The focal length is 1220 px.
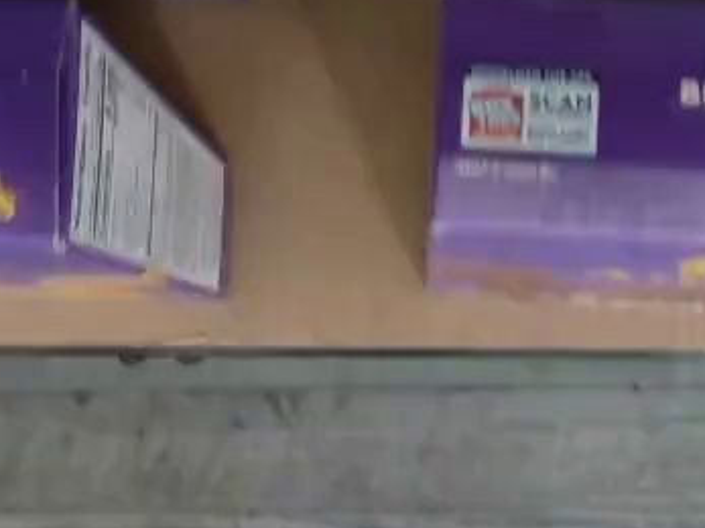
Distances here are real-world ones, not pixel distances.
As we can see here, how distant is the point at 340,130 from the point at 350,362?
107 millimetres

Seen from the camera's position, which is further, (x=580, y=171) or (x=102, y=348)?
(x=102, y=348)

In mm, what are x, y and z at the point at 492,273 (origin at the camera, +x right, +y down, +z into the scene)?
(36, 2, 312)

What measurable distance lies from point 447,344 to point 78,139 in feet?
0.700

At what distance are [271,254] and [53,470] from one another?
0.140m

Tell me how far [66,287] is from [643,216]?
0.581ft

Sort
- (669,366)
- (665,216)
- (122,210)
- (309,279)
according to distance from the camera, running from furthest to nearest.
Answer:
(669,366) > (309,279) > (122,210) > (665,216)

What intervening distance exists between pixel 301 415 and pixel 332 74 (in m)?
0.141

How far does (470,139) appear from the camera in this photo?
0.726ft

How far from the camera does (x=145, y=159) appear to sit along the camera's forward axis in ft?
0.949

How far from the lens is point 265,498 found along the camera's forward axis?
48.7 centimetres

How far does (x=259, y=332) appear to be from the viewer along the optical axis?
1.393 feet

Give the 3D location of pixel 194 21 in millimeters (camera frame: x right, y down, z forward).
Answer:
(-55, -85, 430)

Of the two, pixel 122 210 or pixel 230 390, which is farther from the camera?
pixel 230 390

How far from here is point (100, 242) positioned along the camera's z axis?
0.253m

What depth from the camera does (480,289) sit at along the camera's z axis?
39.0 centimetres

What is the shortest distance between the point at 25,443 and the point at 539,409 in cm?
20.4

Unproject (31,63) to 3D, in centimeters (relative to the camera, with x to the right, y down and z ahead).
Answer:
(-5.9, -3.7, 22.7)

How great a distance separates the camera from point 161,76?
42.9cm

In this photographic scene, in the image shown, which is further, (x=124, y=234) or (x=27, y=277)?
(x=27, y=277)

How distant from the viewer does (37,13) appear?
0.750 ft

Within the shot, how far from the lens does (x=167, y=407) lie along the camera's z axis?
49.2 centimetres

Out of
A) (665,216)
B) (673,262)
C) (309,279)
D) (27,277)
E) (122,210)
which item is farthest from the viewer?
(309,279)
